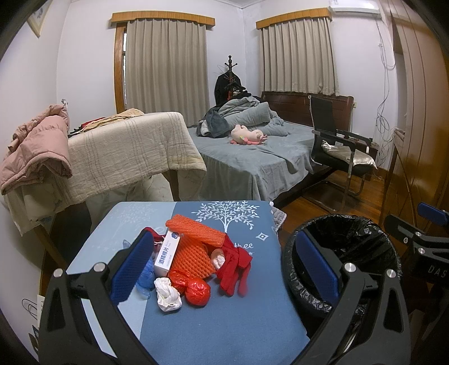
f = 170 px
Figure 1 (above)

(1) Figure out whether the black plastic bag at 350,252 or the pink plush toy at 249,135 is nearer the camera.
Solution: the black plastic bag
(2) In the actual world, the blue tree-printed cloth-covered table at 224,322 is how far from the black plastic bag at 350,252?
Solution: approximately 43 cm
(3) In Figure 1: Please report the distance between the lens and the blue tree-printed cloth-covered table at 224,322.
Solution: approximately 24 cm
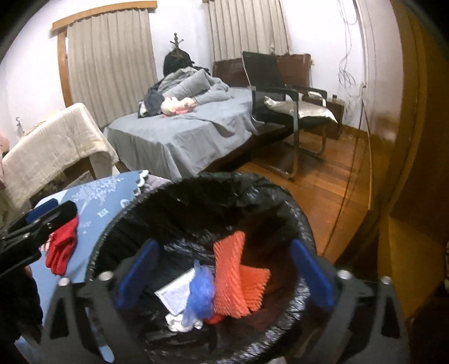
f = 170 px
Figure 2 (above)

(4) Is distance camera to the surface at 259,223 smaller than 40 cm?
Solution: yep
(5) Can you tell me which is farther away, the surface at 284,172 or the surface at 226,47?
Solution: the surface at 226,47
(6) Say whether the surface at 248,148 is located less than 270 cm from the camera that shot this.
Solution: yep
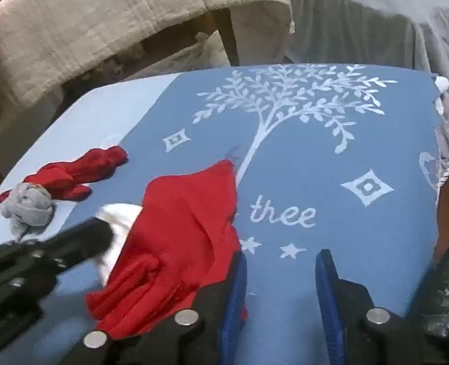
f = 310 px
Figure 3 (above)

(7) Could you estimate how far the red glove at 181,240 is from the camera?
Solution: approximately 17 cm
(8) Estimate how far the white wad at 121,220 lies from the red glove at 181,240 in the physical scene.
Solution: approximately 4 cm
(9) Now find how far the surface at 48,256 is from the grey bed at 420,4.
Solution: approximately 82 cm
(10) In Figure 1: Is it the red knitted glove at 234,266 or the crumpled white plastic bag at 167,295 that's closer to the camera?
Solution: the crumpled white plastic bag
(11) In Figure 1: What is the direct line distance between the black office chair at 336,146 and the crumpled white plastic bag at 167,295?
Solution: approximately 170 cm
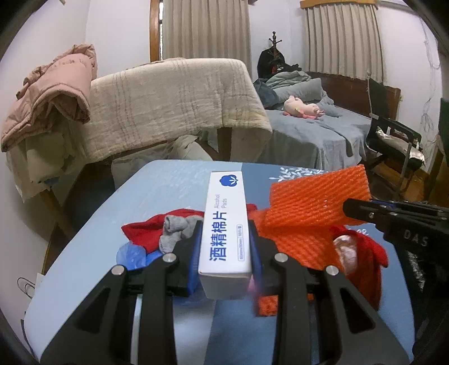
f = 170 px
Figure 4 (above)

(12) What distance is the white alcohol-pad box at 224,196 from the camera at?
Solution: approximately 14 cm
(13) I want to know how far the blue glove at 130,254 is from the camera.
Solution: approximately 17 cm
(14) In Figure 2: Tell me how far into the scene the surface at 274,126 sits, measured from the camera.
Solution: approximately 150 cm
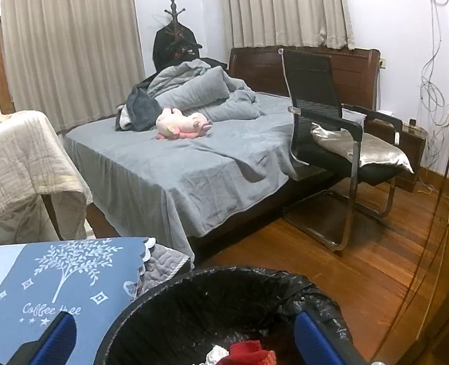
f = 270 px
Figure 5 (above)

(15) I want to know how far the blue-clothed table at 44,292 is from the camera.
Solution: approximately 40 cm
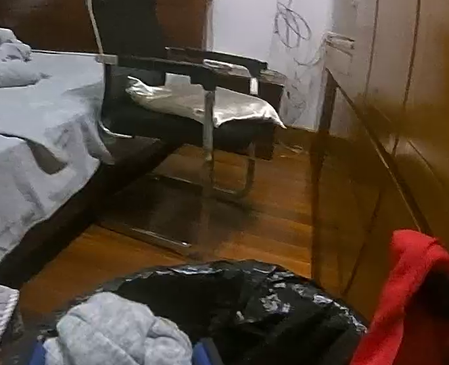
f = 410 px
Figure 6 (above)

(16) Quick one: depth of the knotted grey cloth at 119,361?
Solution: approximately 10 cm
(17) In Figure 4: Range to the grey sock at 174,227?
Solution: approximately 19 cm
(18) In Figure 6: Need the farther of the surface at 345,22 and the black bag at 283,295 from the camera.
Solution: the surface at 345,22
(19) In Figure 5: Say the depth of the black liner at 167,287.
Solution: approximately 40 cm
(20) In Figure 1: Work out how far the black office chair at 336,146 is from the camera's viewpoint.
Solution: approximately 136 cm
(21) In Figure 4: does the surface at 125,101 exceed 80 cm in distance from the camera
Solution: nope
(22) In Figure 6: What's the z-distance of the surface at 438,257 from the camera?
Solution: approximately 16 cm
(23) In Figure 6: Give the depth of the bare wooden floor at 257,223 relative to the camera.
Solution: approximately 167 cm
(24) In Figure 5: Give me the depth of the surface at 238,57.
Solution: approximately 310 cm
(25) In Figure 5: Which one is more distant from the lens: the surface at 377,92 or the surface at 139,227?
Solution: the surface at 377,92
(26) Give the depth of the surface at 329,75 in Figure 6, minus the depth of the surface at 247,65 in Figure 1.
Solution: -102 cm
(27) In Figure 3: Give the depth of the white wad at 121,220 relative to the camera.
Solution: approximately 18 cm
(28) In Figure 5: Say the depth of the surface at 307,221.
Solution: approximately 147 cm
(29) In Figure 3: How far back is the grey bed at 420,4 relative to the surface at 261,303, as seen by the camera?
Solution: approximately 37 cm
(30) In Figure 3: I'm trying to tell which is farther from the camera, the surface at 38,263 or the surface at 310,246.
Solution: the surface at 310,246
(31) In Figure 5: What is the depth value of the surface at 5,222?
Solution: approximately 163 cm
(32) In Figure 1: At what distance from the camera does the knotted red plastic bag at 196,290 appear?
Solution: approximately 27 cm
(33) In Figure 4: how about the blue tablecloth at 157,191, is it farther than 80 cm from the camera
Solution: nope
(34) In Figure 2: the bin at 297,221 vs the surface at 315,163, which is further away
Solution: the surface at 315,163
